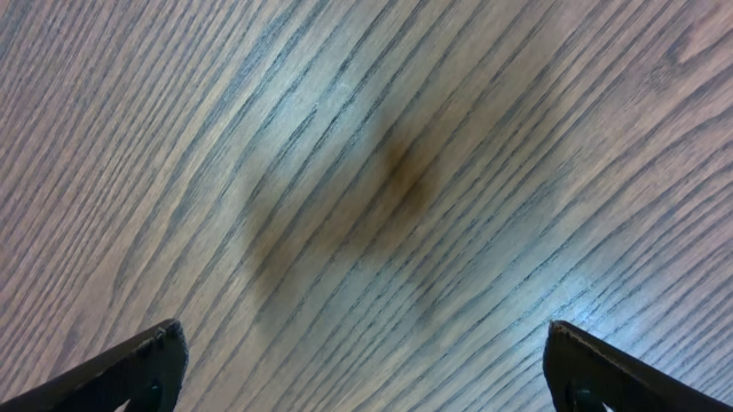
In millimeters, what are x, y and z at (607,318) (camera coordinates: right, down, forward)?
(102, 48, 154)

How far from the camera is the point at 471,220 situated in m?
0.150

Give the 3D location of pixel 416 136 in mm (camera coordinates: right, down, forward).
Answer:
(21, -26, 145)

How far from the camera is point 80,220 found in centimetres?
16.3

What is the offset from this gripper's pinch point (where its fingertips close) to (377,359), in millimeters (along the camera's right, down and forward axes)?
(7, 35, 71)

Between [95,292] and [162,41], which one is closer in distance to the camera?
[162,41]

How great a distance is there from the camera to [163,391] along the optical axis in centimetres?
8.5

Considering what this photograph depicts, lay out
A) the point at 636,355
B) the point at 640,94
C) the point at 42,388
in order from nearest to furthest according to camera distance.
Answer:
1. the point at 42,388
2. the point at 640,94
3. the point at 636,355

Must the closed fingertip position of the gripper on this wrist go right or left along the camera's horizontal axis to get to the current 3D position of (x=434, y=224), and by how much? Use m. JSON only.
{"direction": "right", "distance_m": 0.029}

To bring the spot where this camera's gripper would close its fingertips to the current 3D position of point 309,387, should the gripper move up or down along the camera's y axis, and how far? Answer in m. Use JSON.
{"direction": "down", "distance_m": 0.050}

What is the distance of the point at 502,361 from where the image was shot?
16.1 centimetres

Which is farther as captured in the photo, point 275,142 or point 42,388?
point 275,142

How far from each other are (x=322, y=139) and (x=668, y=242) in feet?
0.469

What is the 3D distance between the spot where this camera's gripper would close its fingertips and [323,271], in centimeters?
6.6

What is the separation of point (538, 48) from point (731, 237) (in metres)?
0.106

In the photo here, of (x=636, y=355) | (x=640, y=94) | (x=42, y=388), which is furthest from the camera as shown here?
(x=636, y=355)

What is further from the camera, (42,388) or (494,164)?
(494,164)

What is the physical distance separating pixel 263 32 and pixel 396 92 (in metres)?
0.056

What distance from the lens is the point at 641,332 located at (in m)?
0.154

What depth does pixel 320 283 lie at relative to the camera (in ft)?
0.525

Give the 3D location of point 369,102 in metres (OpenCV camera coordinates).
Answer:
(0.002, -0.039, 0.144)

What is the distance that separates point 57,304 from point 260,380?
0.101 m

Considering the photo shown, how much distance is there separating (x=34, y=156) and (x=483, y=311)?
0.667 ft

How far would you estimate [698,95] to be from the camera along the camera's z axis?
0.442 feet

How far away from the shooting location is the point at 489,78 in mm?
139

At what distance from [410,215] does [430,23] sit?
0.240 feet

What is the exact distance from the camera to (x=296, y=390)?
0.563ft
